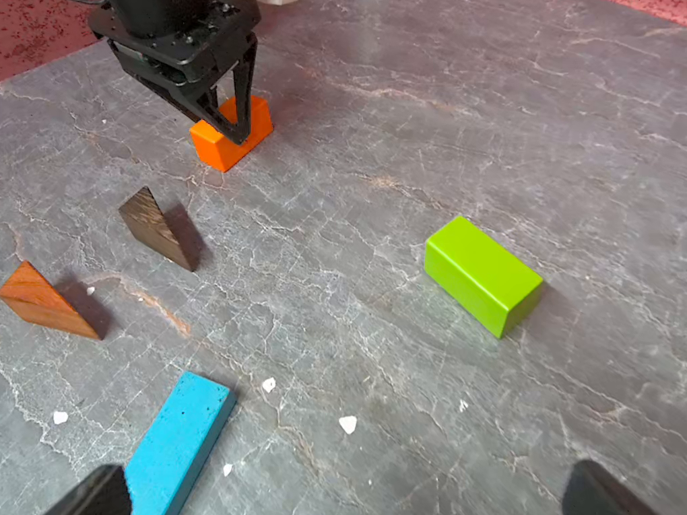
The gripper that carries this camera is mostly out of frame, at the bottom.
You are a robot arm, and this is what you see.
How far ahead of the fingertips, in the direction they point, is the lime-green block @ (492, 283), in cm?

14.5

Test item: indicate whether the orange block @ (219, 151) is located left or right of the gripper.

left

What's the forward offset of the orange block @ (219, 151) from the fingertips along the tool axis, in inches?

11.0

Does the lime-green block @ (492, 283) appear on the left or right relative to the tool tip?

right

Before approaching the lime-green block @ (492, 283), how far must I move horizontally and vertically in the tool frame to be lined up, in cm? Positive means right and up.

(8.0, -4.1)

